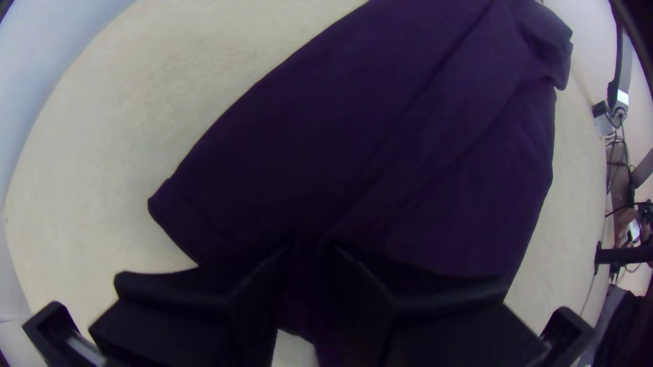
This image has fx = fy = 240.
1. Could you check which is nearer to the camera, the spot at pixel (283, 202) or the spot at pixel (190, 5)?
Options: the spot at pixel (283, 202) | the spot at pixel (190, 5)
the spot at pixel (283, 202)
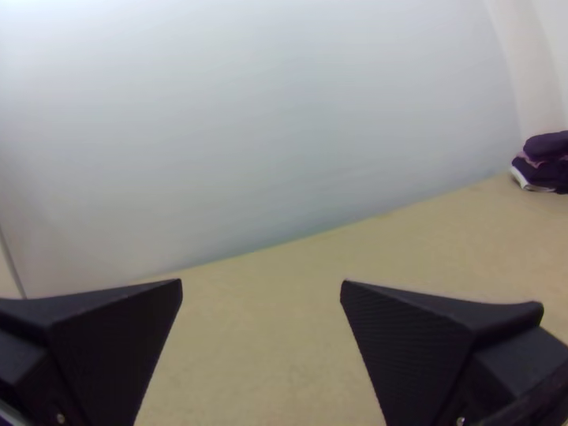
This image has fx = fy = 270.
2. Could you check which is nearer to the camera, the spot at pixel (184, 308) or the spot at pixel (248, 129)?
Options: the spot at pixel (184, 308) | the spot at pixel (248, 129)
the spot at pixel (184, 308)
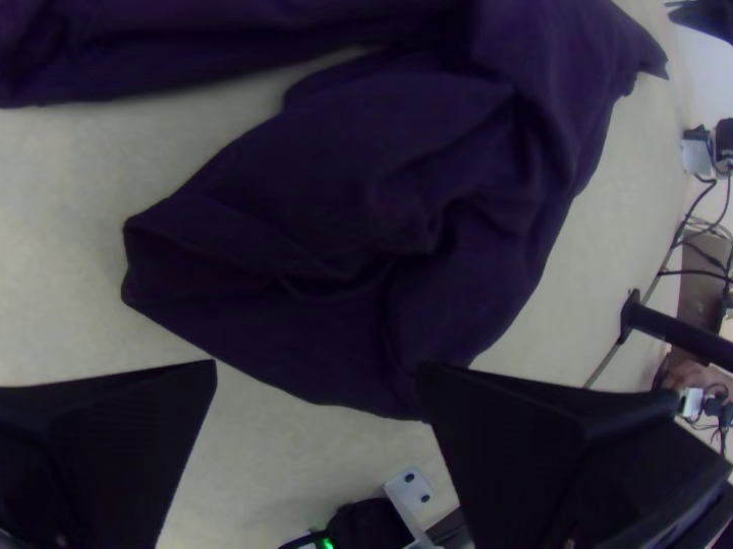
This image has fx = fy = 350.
3. Could you check which is nearer to the camera, the spot at pixel (66, 320) or the spot at pixel (392, 507)?
Options: the spot at pixel (66, 320) | the spot at pixel (392, 507)
the spot at pixel (66, 320)
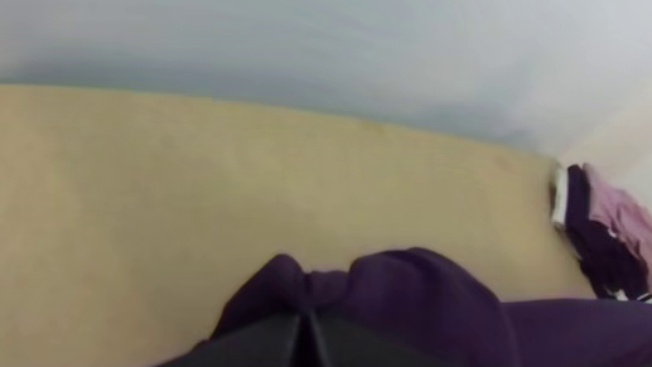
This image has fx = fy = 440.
4. Could you check which is nearer to the camera, the spot at pixel (565, 15) or the spot at pixel (78, 289)?
Options: the spot at pixel (565, 15) | the spot at pixel (78, 289)
the spot at pixel (78, 289)
